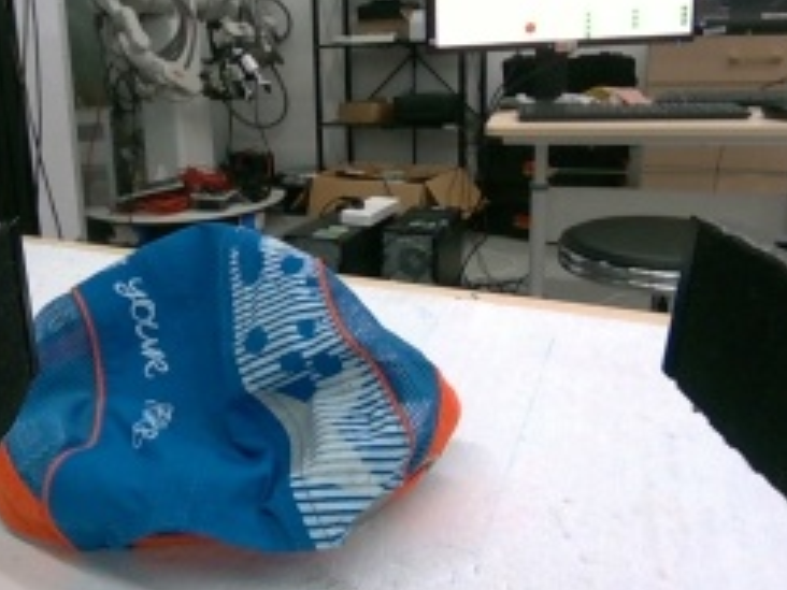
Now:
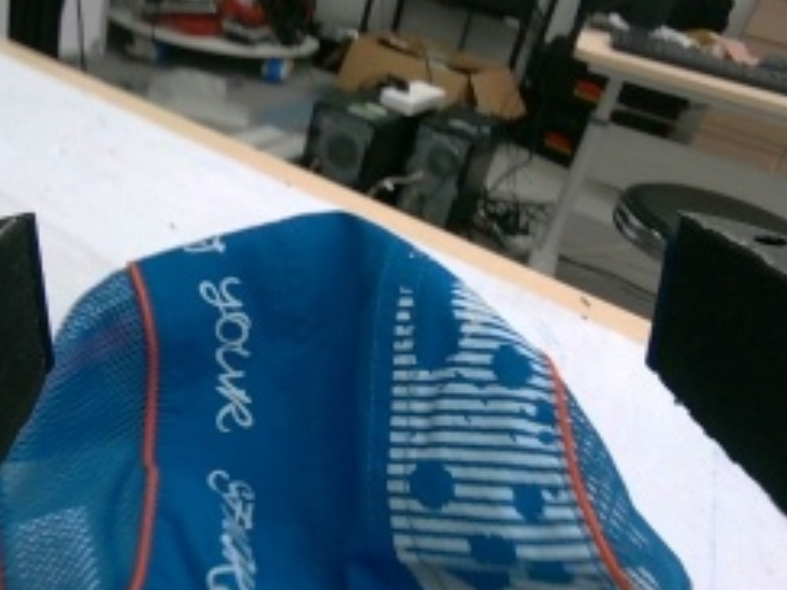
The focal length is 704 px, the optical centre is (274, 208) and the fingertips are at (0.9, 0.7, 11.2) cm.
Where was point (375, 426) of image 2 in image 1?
[226, 327]
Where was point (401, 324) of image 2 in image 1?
[233, 266]
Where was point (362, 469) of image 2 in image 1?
[223, 354]
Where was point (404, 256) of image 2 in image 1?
[233, 233]
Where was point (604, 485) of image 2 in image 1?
[357, 318]
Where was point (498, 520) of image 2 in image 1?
[290, 343]
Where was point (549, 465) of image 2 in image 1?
[316, 307]
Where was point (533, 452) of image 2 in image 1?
[306, 302]
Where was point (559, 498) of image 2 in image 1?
[323, 321]
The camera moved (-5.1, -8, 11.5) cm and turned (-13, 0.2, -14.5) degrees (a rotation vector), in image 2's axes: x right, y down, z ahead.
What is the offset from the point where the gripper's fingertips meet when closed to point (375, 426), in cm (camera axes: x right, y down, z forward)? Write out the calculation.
Match in image 1: (226, 327)
Lens distortion: small
Without the rotation = (226, 327) rotated by (13, -0.2, 14.5) degrees = (216, 152)
Shift in y = 152 - 426 = -274 px
Pixels from centre = 152 - 208 = -56 px
Depth = (focal length · move down - pixels from centre · move ahead) / shift = (704 · (-8) - (-56) · 11.5) / (-274) = (-5632 - (-644)) / (-274) = -4988 / (-274) = 18.2 cm
Right of the camera = (x - centre x) · depth / focal length = (375 - 274) · 18.2 / 704 = 2.6 cm
Down from the camera = (y - centre y) · depth / focal length = (426 - 208) · 18.2 / 704 = 5.6 cm
Offset = (right, down, depth) - fingertips = (2.6, 5.6, 18.2) - (0.9, 0.7, 11.2) = (1.7, 4.9, 7.0) cm
Would closing now pinch that exact spot? no
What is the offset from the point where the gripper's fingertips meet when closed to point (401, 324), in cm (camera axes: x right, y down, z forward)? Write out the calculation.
Match in image 1: (233, 266)
Lens distortion: small
Without the rotation = (233, 266) rotated by (13, -0.2, 14.5) degrees = (237, 95)
Shift in y = 95 - 324 = -229 px
Pixels from centre = 95 - 208 = -113 px
Depth = (focal length · move down - pixels from centre · move ahead) / shift = (704 · (-8) - (-113) · 11.5) / (-229) = (-5632 - (-1299.5)) / (-229) = -4332.5 / (-229) = 18.9 cm
Right of the camera = (x - centre x) · depth / focal length = (401 - 274) · 18.9 / 704 = 3.4 cm
Down from the camera = (y - centre y) · depth / focal length = (324 - 208) · 18.9 / 704 = 3.1 cm
Offset = (right, down, depth) - fingertips = (3.4, 3.1, 18.9) - (0.9, 0.7, 11.2) = (2.5, 2.4, 7.7) cm
Would closing now pinch that exact spot? no
